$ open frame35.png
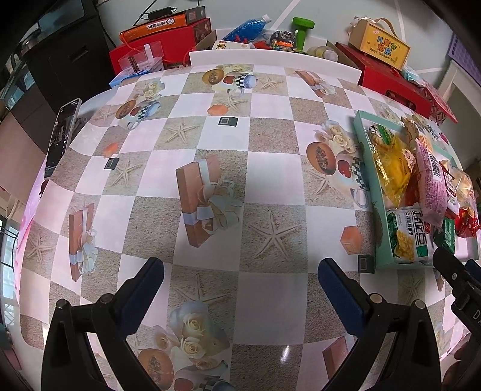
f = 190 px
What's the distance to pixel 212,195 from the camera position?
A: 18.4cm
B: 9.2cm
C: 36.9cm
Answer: A: 18.4cm
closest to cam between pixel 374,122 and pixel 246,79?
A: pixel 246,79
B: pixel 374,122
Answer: B: pixel 374,122
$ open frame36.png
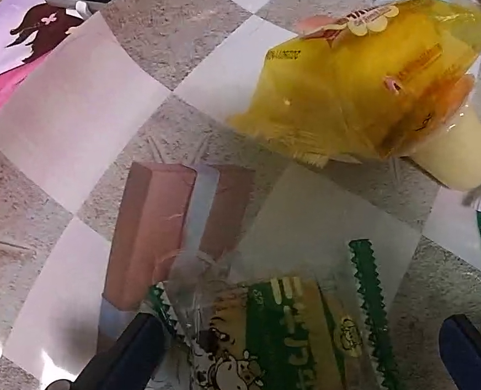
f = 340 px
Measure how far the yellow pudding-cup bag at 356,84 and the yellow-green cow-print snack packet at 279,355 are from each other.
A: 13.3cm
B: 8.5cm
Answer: B: 8.5cm
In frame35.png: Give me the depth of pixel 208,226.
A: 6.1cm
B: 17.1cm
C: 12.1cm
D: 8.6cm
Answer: B: 17.1cm
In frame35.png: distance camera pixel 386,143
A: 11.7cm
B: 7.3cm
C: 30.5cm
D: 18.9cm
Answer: D: 18.9cm
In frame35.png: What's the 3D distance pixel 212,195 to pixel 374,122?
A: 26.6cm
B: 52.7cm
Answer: A: 26.6cm
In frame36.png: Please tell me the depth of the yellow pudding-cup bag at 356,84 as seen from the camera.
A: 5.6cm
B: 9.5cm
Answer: B: 9.5cm
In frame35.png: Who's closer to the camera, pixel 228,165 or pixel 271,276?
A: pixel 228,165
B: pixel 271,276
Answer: B: pixel 271,276
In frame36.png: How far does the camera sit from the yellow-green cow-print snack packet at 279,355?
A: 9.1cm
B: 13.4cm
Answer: A: 9.1cm
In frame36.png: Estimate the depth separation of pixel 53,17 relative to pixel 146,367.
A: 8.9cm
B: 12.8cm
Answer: A: 8.9cm
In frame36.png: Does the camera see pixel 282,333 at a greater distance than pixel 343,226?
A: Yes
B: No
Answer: B: No
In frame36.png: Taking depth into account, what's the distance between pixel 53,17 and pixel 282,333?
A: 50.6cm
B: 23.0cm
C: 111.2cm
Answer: B: 23.0cm
